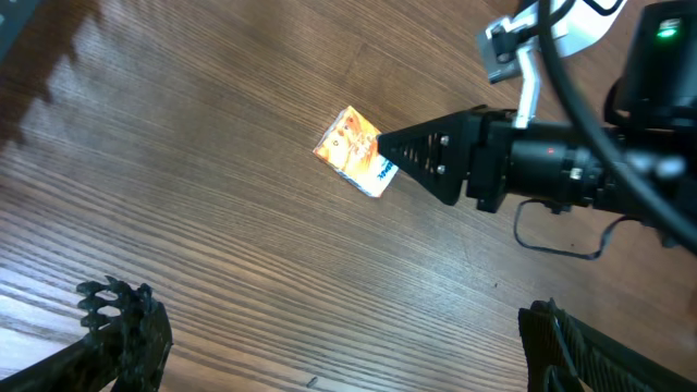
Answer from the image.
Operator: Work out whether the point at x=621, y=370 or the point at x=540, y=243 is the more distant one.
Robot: the point at x=540, y=243
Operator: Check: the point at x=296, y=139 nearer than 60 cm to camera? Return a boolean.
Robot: true
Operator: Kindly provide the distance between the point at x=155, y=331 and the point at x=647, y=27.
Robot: roughly 26.8 cm
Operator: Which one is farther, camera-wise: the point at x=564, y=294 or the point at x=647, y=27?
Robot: the point at x=564, y=294
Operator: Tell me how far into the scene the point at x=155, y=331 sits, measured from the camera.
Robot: roughly 8.9 cm
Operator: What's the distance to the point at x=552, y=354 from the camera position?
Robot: roughly 8.3 cm
